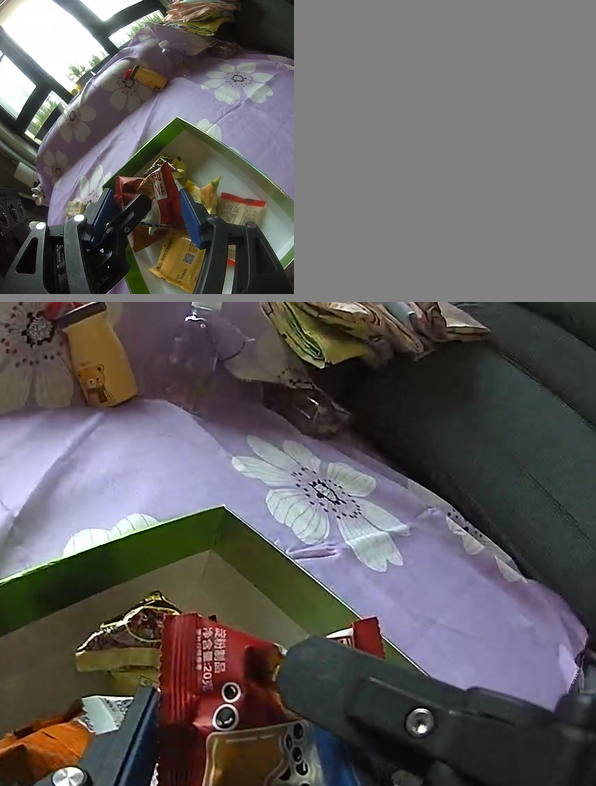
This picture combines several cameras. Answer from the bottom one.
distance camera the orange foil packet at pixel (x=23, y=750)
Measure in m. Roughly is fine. 0.11 m
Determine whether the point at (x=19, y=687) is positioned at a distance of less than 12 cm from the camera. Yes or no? No
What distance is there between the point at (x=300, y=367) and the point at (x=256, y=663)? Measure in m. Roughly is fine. 0.66 m
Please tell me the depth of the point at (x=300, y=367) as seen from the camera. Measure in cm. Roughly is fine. 68 cm
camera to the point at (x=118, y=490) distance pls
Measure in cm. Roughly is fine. 34 cm
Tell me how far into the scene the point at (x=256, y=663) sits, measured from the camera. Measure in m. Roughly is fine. 0.11 m
